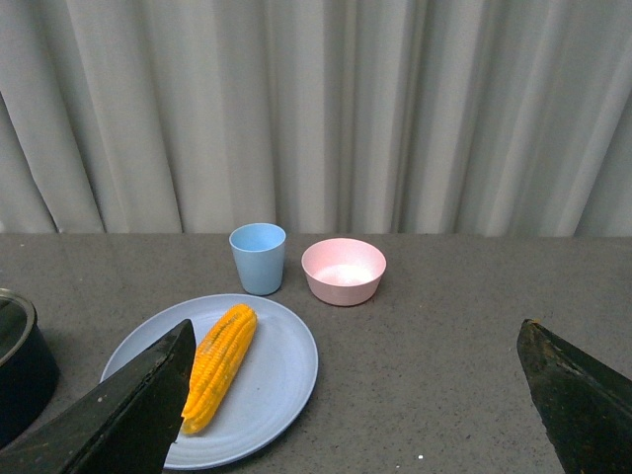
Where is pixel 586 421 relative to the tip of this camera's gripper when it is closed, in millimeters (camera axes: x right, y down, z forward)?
(46, 13, -23)

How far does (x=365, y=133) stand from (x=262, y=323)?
1.187ft

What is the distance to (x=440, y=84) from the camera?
612 mm

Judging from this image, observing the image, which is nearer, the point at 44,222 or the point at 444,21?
the point at 444,21

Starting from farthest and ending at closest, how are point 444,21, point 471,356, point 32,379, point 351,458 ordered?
1. point 444,21
2. point 471,356
3. point 32,379
4. point 351,458

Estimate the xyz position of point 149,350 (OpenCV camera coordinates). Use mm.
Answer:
(-36, 23, 85)

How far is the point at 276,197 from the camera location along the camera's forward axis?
713 millimetres

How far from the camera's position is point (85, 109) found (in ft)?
2.008

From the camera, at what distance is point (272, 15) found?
0.563m

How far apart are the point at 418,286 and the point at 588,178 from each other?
0.362 metres

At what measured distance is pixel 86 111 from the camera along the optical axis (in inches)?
24.18

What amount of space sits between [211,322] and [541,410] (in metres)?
0.454

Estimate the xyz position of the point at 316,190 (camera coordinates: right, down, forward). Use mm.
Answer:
(0, -91, 692)

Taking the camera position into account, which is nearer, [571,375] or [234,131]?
[571,375]

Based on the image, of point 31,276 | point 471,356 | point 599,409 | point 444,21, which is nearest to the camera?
point 599,409

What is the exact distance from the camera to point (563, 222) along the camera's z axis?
0.705m

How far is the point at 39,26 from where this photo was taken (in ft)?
1.803

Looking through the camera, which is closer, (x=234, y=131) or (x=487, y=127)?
(x=234, y=131)

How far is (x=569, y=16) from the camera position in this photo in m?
0.551

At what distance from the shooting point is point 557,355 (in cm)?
8.4

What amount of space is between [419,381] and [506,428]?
0.092 m

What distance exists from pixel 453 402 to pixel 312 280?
230mm

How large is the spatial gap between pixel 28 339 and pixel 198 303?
18.3 centimetres

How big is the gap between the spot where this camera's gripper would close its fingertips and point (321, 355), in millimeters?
382

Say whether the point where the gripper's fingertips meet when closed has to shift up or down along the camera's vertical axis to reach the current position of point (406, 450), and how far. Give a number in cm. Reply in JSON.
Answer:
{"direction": "down", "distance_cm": 17.2}

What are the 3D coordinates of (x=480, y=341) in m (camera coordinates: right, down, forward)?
(0.203, 0.123, 0.485)

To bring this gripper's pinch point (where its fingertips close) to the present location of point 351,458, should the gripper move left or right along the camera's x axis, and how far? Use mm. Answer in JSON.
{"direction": "right", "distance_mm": 23}
